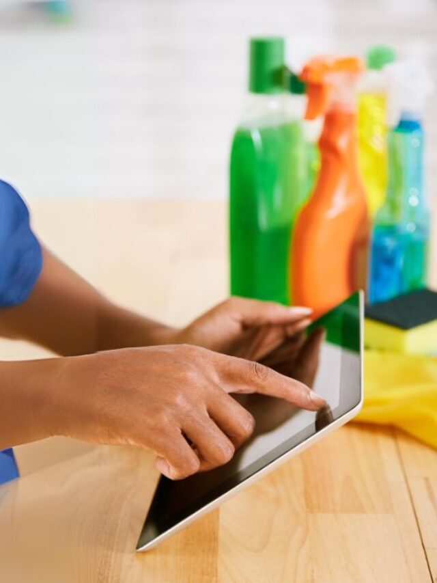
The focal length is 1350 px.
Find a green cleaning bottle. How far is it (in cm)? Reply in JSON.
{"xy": [266, 177], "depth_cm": 133.4}
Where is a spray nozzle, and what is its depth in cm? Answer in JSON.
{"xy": [330, 83], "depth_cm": 129.1}
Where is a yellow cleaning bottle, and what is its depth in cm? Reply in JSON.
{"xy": [373, 126], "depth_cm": 139.6}
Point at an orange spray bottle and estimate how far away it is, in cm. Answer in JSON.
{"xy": [331, 195], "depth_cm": 130.6}
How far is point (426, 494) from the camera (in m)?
1.083
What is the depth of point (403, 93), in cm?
132.9
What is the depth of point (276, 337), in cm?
122.9
